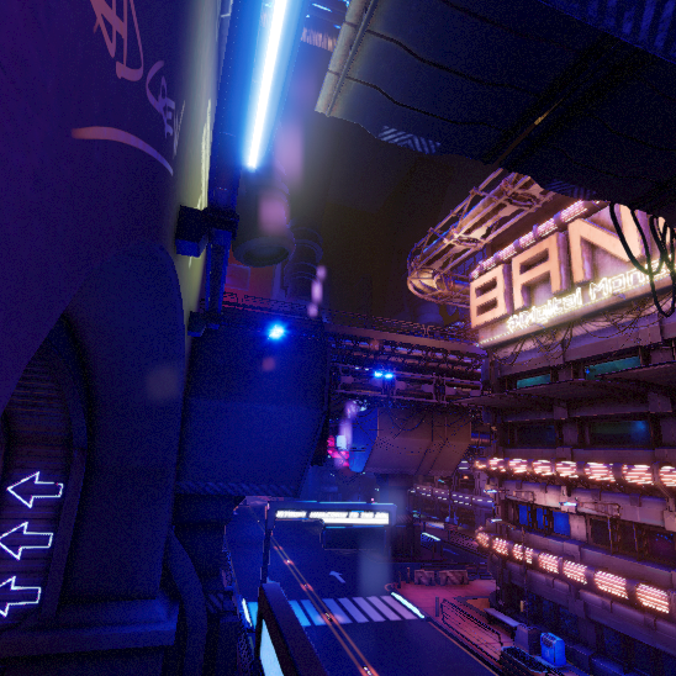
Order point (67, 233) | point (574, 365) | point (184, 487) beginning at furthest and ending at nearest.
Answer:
point (574, 365)
point (184, 487)
point (67, 233)

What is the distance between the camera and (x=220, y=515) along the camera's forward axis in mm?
15819

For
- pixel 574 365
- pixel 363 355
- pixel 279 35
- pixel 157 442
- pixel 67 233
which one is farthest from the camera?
pixel 363 355

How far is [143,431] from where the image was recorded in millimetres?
12312

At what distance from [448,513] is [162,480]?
2183 inches

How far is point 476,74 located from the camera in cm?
708

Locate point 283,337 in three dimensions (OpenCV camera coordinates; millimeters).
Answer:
(-2100, 3, 14888)

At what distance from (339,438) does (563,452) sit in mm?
27527

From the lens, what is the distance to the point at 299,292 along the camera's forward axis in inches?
2609

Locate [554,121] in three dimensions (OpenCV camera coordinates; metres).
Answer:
(4.19, -4.19, 7.95)

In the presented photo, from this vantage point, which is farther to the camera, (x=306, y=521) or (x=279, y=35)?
(x=306, y=521)

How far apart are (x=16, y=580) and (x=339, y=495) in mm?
55862

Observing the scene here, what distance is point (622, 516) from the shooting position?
17.8 m

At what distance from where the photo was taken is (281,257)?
17410mm

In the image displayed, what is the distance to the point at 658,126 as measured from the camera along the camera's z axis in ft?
26.1

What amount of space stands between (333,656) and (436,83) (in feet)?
74.0

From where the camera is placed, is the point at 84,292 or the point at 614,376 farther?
the point at 614,376

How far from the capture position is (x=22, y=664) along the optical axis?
10.1 metres

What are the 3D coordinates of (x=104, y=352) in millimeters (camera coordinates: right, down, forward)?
(-6150, 388, 10210)

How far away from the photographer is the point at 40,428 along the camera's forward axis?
11454mm

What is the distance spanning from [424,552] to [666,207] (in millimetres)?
38053

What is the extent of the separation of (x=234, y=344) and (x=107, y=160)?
12154 mm

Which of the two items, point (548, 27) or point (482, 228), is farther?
point (482, 228)
